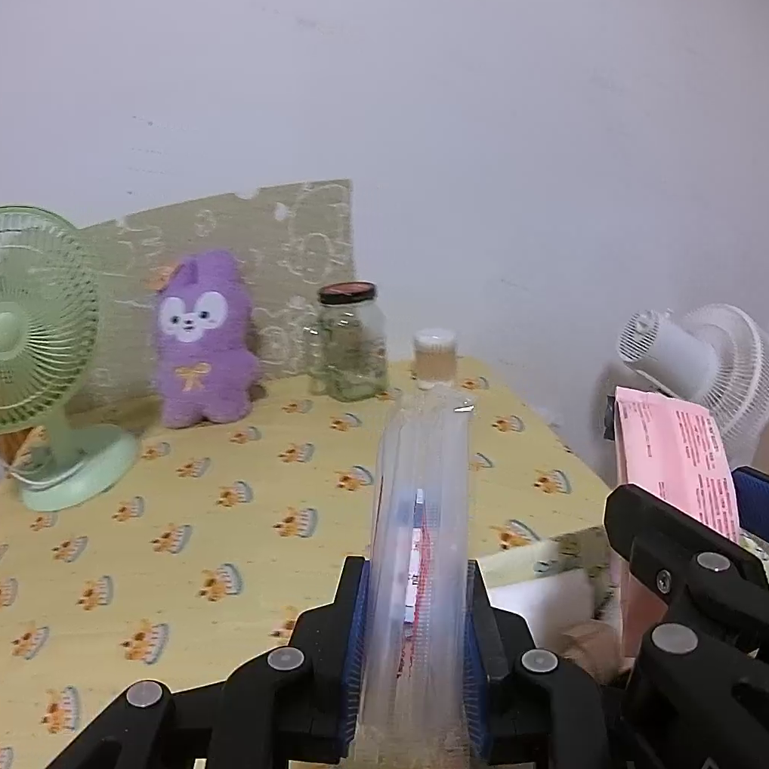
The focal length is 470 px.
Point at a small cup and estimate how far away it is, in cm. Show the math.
Pixel: (435, 356)
Edge pixels: (435, 331), (435, 381)
Size in the image = 381 - 331 = 50 px
True size ≈ 6.6 cm
Depth = focal length * true size / size in the image = 470 * 6.6 / 50 = 62.0 cm
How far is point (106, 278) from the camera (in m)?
0.512
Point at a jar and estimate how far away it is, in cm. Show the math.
Pixel: (351, 346)
Edge pixels: (341, 282), (351, 401)
Size in the image = sqrt((351 - 341)^2 + (401 - 282)^2) = 119 px
True size ≈ 14.9 cm
Depth = focal length * true size / size in the image = 470 * 14.9 / 119 = 58.8 cm
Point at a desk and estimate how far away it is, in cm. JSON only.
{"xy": [174, 526], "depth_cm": 38.2}
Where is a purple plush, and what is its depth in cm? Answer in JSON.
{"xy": [204, 346], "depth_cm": 50.8}
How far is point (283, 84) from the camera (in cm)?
44.8
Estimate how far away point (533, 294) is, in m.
0.693
